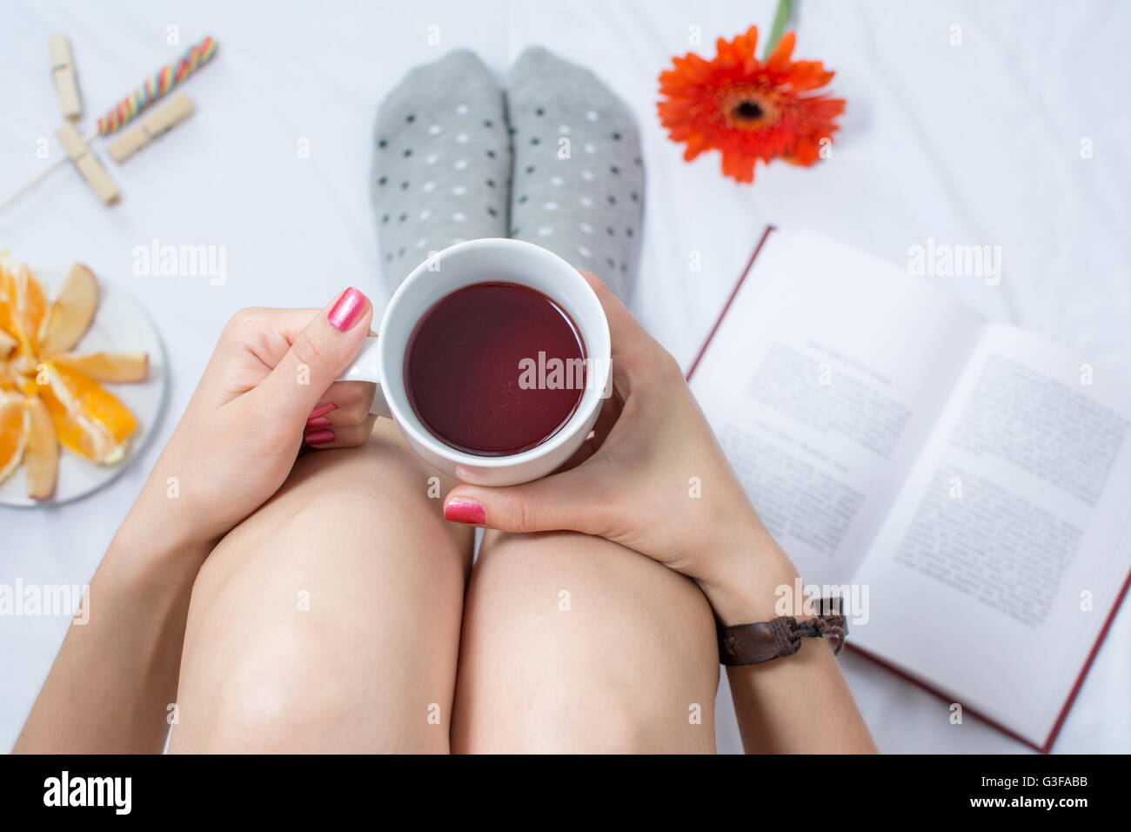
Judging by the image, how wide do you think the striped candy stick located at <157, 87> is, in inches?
About 0.5 inches.

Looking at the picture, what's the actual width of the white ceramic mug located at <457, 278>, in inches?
About 3.3 inches.

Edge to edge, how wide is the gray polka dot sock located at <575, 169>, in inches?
About 3.1 inches.

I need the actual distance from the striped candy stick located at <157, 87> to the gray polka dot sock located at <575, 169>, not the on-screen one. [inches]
About 9.8 inches.

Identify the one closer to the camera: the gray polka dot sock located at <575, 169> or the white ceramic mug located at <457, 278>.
The white ceramic mug.

